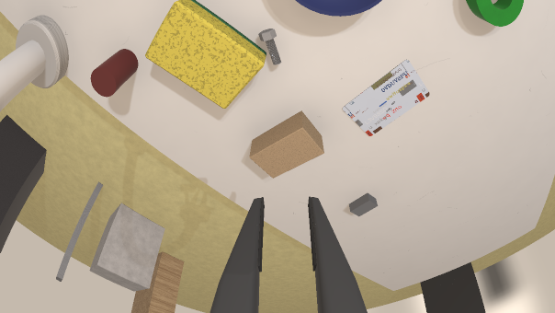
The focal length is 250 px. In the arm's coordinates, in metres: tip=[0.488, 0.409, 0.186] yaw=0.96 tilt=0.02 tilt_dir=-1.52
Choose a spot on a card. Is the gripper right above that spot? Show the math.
Card: pixel (387, 98)
Going straight down, the gripper lands at: (288, 71)
Error right in the picture ≈ 0.104 m
Error up in the picture ≈ -0.025 m
Picture right, in the arm's axes = (cos(yaw), sin(yaw)) = (cos(0.96), sin(0.96)) = (0.574, 0.819)
Picture up, in the arm's axes = (-sin(yaw), cos(yaw)) = (-0.819, 0.574)
Move = error right × picture right + error up × picture up = 0.104 × (0.574, 0.819) + (-0.025) × (-0.819, 0.574) = (0.080, 0.071) m
New position = tip + move = (0.488, 0.409) + (0.080, 0.071) = (0.568, 0.480) m
Distance to move = √(0.080² + 0.071²) = 0.107 m
Lined up (within 0.02 m)? 0.107 ≥ 0.02, so no
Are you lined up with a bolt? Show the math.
Bolt: pixel (270, 44)
Going straight down, the gripper lands at: (288, 71)
Error right in the picture ≈ -0.014 m
Error up in the picture ≈ 0.030 m
Picture right, in the arm's axes = (cos(yaw), sin(yaw)) = (cos(0.96), sin(0.96)) = (0.574, 0.819)
Picture up, in the arm's axes = (-sin(yaw), cos(yaw)) = (-0.819, 0.574)
Move = error right × picture right + error up × picture up = -0.014 × (0.574, 0.819) + 0.030 × (-0.819, 0.574) = (-0.033, 0.006) m
New position = tip + move = (0.488, 0.409) + (-0.033, 0.006) = (0.455, 0.415) m
Distance to move = √((-0.033)² + 0.006²) = 0.034 m
Lined up (within 0.02 m)? 0.034 ≥ 0.02, so no
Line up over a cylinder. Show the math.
Cylinder: pixel (114, 72)
Going straight down, the gripper lands at: (288, 71)
Error right in the picture ≈ -0.153 m
Error up in the picture ≈ 0.032 m
Picture right, in the arm's axes = (cos(yaw), sin(yaw)) = (cos(0.96), sin(0.96)) = (0.574, 0.819)
Picture up, in the arm's axes = (-sin(yaw), cos(yaw)) = (-0.819, 0.574)
Move = error right × picture right + error up × picture up = -0.153 × (0.574, 0.819) + 0.032 × (-0.819, 0.574) = (-0.114, -0.107) m
New position = tip + move = (0.488, 0.409) + (-0.114, -0.107) = (0.374, 0.302) m
Distance to move = √((-0.114)² + (-0.107)²) = 0.156 m
Already lined up (within 0.02 m)? 0.156 ≥ 0.02, so no
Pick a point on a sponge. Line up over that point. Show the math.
Sponge: pixel (205, 52)
Going straight down, the gripper lands at: (288, 71)
Error right in the picture ≈ -0.065 m
Error up in the picture ≈ 0.034 m
Picture right, in the arm's axes = (cos(yaw), sin(yaw)) = (cos(0.96), sin(0.96)) = (0.574, 0.819)
Picture up, in the arm's axes = (-sin(yaw), cos(yaw)) = (-0.819, 0.574)
Move = error right × picture right + error up × picture up = -0.065 × (0.574, 0.819) + 0.034 × (-0.819, 0.574) = (-0.065, -0.034) m
New position = tip + move = (0.488, 0.409) + (-0.065, -0.034) = (0.423, 0.375) m
Distance to move = √((-0.065)² + (-0.034)²) = 0.073 m
Already lined up (within 0.02 m)? 0.073 ≥ 0.02, so no
